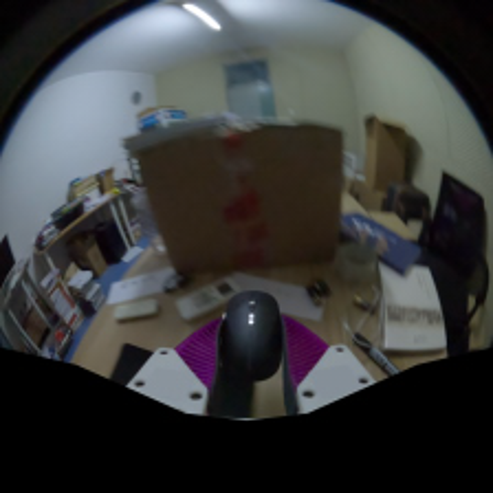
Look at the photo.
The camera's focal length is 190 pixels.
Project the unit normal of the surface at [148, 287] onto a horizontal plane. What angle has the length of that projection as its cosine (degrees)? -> 90°
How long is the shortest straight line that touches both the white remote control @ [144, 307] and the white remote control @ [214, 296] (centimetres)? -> 5 cm
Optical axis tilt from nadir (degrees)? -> 58°
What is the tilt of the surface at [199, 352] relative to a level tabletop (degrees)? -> 30°
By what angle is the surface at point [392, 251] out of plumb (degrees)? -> 84°
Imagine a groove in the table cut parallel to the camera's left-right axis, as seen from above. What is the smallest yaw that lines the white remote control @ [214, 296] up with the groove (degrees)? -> 31°
